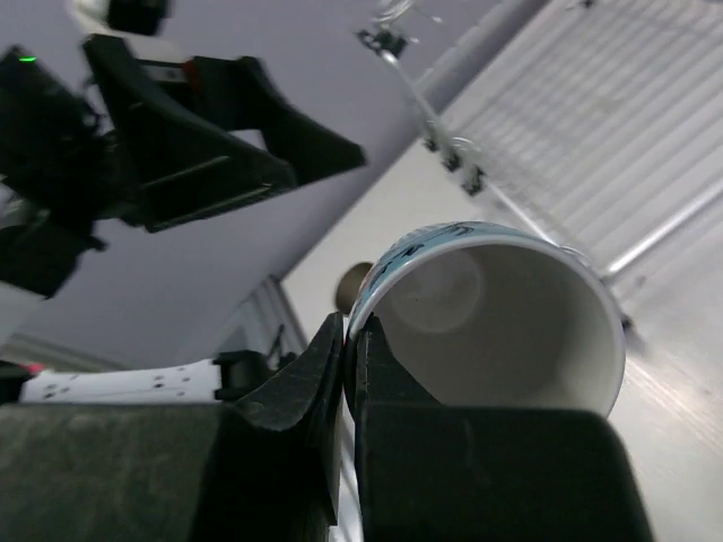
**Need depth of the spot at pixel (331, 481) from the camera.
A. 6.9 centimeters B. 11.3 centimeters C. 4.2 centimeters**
A

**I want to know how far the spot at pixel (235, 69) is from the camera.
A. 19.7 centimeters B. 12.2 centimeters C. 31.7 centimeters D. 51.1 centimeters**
C

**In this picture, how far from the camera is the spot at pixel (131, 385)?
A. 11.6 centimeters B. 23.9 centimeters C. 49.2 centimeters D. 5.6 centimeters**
C

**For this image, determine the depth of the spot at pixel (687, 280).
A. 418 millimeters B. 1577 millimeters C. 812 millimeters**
A

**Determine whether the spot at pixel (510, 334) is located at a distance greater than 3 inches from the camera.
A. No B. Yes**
B

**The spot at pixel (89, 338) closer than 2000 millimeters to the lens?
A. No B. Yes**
B

